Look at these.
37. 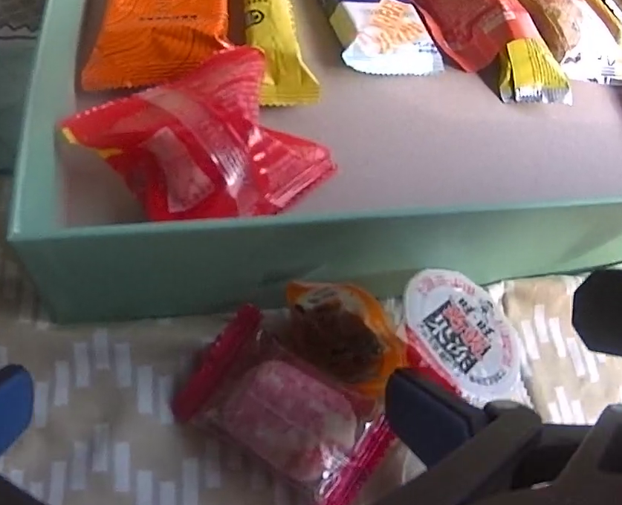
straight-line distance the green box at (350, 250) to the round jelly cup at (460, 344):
4.6 centimetres
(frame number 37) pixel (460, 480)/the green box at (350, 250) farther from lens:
the green box at (350, 250)
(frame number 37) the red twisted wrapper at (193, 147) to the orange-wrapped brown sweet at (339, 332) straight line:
7.4 centimetres
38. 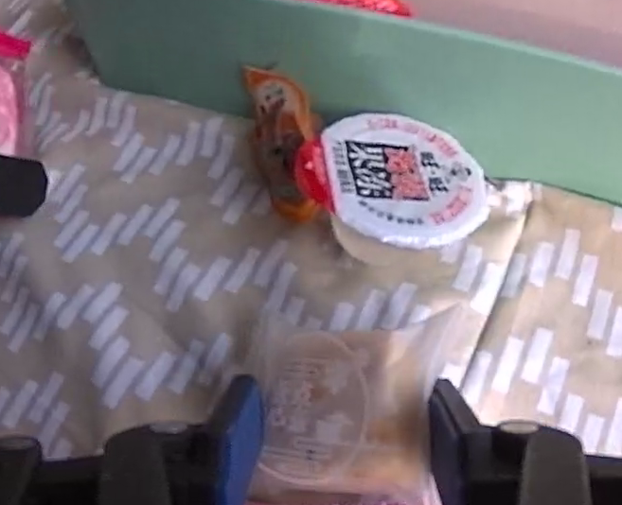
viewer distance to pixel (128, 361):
19.9 centimetres
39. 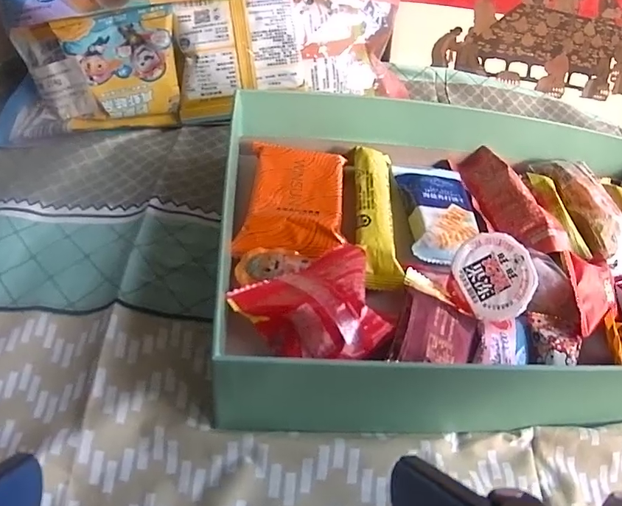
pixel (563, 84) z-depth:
56.5 centimetres
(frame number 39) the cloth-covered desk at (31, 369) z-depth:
25.7 centimetres
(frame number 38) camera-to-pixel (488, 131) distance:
19.6 centimetres
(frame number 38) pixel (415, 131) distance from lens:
20.1 centimetres
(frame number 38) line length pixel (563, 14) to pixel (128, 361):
19.8 centimetres
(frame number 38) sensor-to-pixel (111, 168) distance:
24.0 centimetres
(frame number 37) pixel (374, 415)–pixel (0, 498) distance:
11.8 centimetres
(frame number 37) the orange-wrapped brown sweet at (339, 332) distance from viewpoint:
16.5 centimetres
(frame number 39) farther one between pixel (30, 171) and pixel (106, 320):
pixel (30, 171)
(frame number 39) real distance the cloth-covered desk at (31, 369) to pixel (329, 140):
26.5 centimetres
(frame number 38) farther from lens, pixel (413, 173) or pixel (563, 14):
pixel (563, 14)
